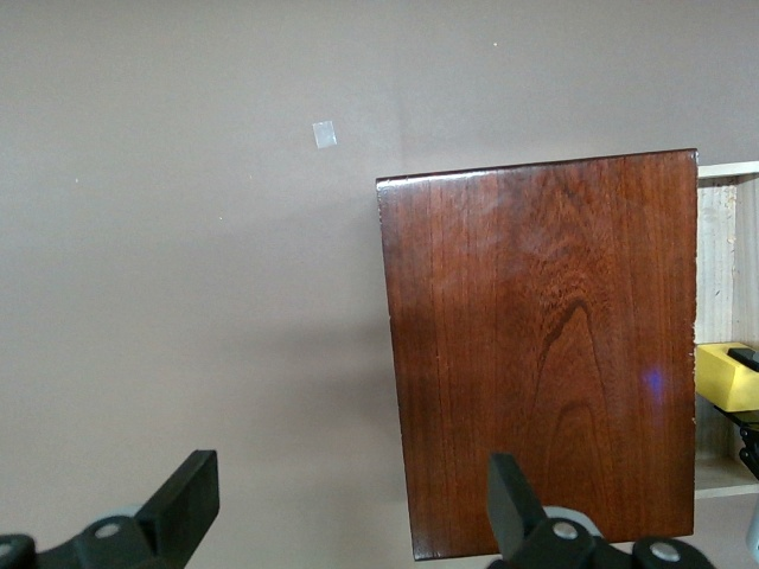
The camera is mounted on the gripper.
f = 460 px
Prompt: Forward gap along the gripper's pointing direction between gripper tips and the yellow block?
Response: 10.3 in

Prompt: The yellow block is on the left or the right of the end effector?
Response: Right

